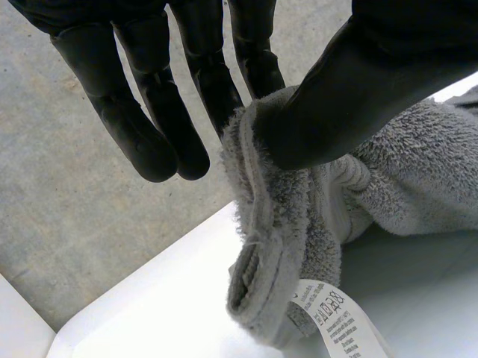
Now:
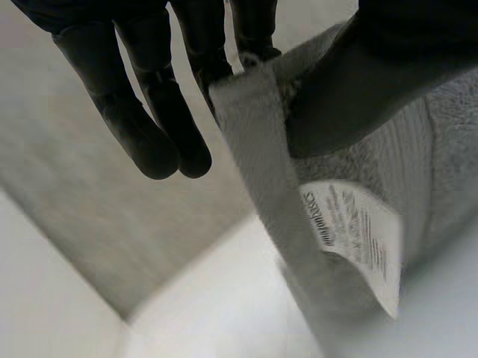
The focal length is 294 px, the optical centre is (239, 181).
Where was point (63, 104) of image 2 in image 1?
[24, 122]
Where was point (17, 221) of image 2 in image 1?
out of view
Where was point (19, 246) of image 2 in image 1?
out of view
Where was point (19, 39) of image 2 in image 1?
out of view
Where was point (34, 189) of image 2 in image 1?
out of view
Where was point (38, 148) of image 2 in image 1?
out of view
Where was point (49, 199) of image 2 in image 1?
out of view
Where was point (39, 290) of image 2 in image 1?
out of view
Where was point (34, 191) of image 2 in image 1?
out of view
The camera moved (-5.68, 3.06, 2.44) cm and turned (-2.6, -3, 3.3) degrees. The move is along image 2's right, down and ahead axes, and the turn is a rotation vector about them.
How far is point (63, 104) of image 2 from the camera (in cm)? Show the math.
In image 1: (24, 122)
Lens distortion: small
Without the rotation = (24, 122) rotated by (2.6, 3, -3.3) degrees = (42, 122)
Parallax in x = 42 − 63 = -21 px
Pixels from centre = 42 − 239 = -197 px
Depth = (focal length × move right − pixels from centre × move ahead) / parallax = (294 × (-5.68) − (-197) × 2.44) / (-21) = (-1669.92 − (-480.68)) / (-21) = -1189.24 / (-21) = 56.6 cm
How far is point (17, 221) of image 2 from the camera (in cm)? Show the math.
In image 1: out of view, so can't triangulate
Depth ≈ 54.0 cm
